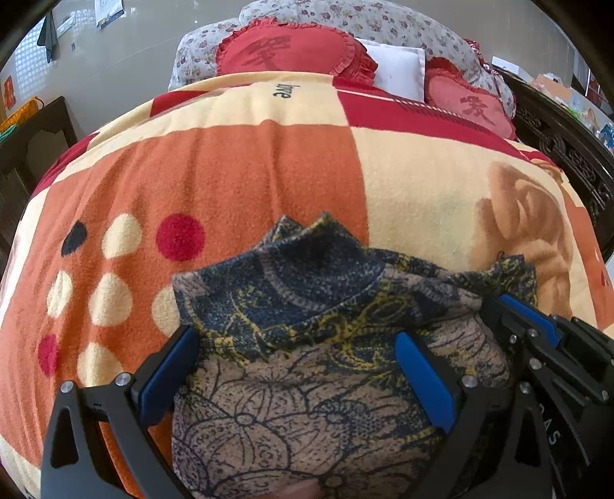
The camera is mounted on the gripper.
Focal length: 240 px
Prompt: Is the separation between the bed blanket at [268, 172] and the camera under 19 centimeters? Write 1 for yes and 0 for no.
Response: 1

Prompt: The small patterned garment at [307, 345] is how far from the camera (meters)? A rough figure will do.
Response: approximately 0.10 meters

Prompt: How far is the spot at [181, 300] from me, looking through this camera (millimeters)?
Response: approximately 101 millimeters

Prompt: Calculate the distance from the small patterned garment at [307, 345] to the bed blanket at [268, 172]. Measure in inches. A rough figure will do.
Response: approximately 4 inches

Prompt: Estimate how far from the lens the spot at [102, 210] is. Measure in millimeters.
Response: approximately 118 millimeters

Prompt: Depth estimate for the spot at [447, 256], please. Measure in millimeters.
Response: approximately 115 millimeters

